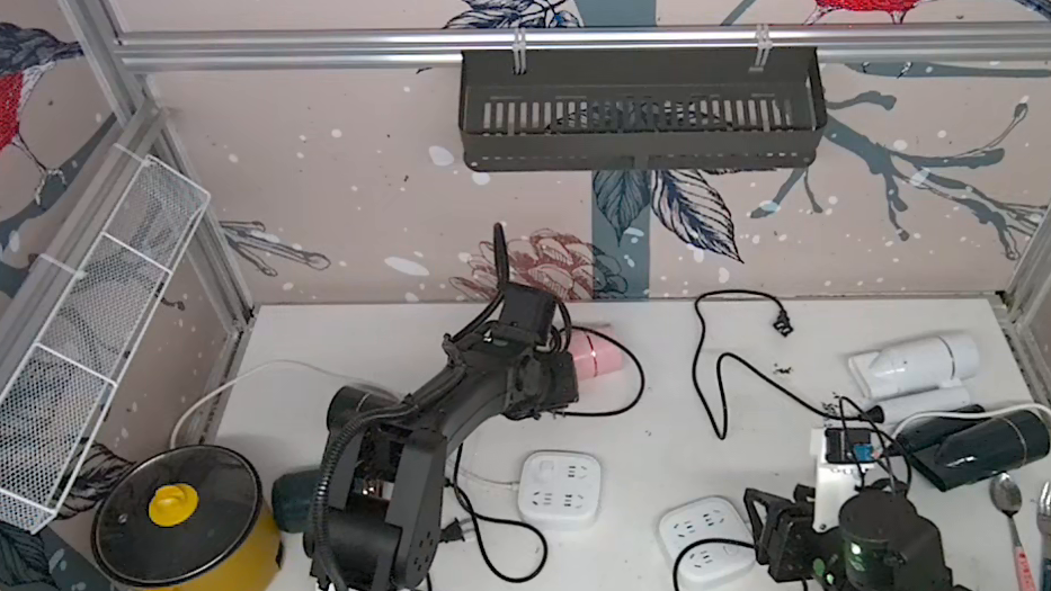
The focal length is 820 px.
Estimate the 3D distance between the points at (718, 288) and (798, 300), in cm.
12.6
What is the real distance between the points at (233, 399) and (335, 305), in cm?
20.6
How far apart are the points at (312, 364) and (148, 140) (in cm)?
35.7
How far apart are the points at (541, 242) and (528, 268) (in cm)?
5.2
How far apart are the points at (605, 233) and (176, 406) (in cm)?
64.6
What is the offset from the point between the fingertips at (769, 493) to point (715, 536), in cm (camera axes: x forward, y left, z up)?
13.0, 3.3, -6.9
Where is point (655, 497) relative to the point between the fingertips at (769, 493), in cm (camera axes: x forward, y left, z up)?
18.2, 9.9, -3.1
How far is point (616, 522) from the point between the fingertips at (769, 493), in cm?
23.8
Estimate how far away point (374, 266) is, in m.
1.23
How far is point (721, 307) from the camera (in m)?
1.22
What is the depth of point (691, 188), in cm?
113.8
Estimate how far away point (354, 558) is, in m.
0.63
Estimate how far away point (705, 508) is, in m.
0.98
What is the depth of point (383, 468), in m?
0.68
